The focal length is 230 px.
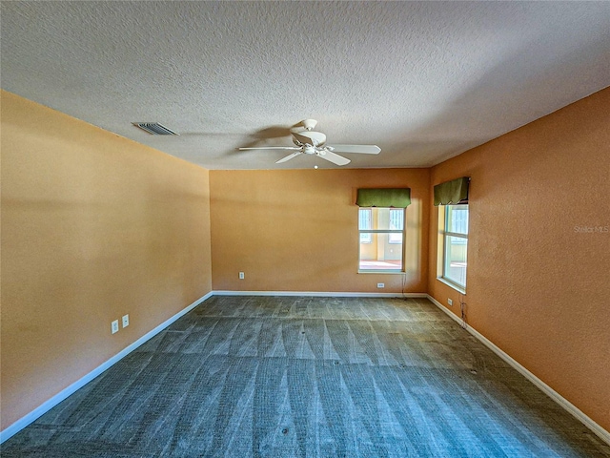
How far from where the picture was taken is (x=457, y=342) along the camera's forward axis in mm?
2854

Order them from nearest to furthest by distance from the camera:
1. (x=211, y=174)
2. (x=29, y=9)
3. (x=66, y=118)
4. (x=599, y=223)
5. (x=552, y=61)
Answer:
(x=29, y=9), (x=552, y=61), (x=599, y=223), (x=66, y=118), (x=211, y=174)

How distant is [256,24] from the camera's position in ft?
3.50

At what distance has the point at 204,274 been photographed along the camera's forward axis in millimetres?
4332

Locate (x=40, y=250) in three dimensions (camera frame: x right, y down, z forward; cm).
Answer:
(-205, 17, 181)

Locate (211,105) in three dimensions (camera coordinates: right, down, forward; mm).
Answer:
(-735, -967, 1826)

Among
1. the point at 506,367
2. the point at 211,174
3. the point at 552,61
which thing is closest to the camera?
the point at 552,61

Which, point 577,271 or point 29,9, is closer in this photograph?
point 29,9

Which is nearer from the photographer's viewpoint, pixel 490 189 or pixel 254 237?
pixel 490 189

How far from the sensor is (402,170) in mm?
4293

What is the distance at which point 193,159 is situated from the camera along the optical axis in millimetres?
3670

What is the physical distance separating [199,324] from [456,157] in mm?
4437

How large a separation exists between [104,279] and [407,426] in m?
3.00

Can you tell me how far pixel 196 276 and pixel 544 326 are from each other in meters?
4.48

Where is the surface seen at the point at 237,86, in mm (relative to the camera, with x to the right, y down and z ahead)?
(-450, -955, 1562)

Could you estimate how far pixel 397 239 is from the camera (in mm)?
4508

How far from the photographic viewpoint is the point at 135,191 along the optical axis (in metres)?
2.75

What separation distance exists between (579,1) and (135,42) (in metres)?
1.98

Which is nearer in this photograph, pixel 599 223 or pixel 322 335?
pixel 599 223

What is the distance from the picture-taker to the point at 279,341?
9.45 feet

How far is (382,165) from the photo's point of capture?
4117mm

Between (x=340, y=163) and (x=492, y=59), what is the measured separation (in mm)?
1610

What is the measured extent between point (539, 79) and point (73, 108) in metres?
3.37
